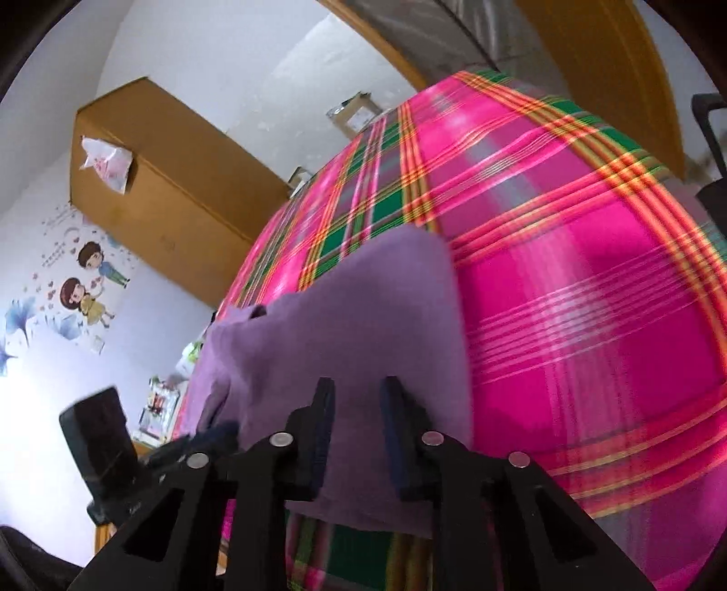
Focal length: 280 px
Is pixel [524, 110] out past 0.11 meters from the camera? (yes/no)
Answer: yes
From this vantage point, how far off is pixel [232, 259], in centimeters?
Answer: about 135 centimeters
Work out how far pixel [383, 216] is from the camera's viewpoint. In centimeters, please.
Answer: about 25 centimeters
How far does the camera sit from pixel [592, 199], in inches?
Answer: about 4 inches
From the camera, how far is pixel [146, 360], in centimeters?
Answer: about 134 centimeters
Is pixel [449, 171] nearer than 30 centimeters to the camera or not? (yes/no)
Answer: yes
